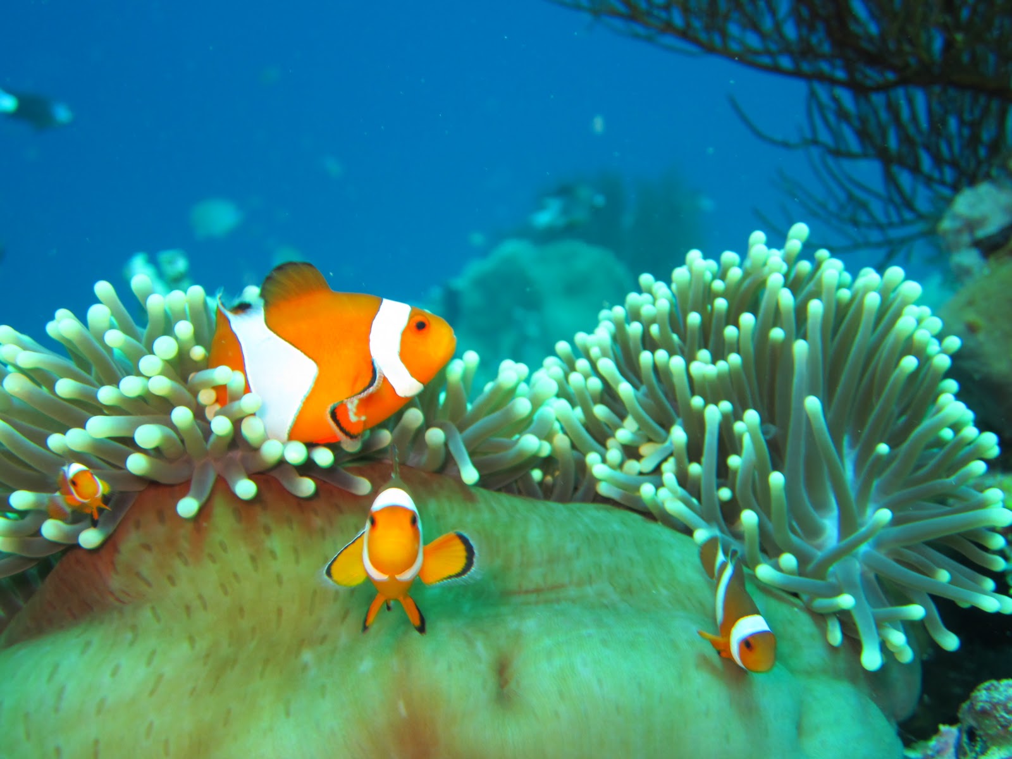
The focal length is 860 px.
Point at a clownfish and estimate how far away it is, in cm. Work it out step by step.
Pixel: (328, 355)
Edges: (210, 345), (445, 364)
Size in the image = √((445 - 210)² + (364 - 345)²) = 236 px
Physical size ≈ 7.0 cm
Distance from the camera = focal length × physical size / size in the image = 860 × 7.0 / 236 = 25.5 cm
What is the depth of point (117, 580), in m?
0.26
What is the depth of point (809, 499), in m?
0.31
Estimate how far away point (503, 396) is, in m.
0.33
